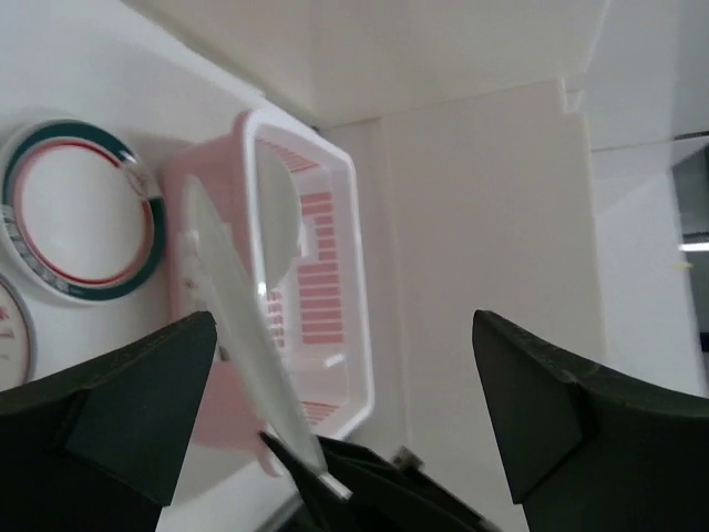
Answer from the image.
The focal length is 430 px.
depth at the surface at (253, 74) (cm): 73
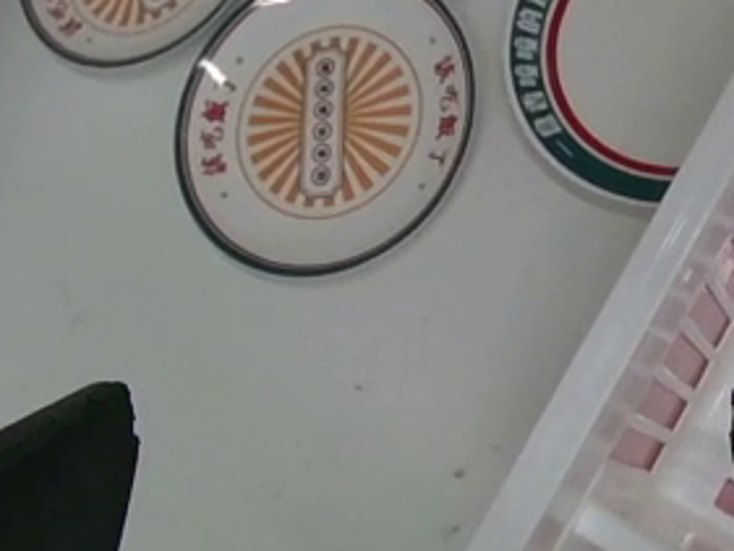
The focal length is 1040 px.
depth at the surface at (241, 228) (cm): 58
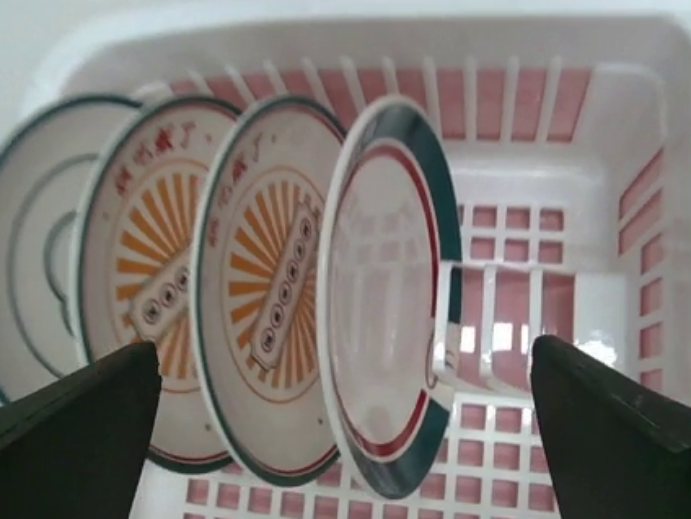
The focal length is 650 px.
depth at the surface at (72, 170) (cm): 31
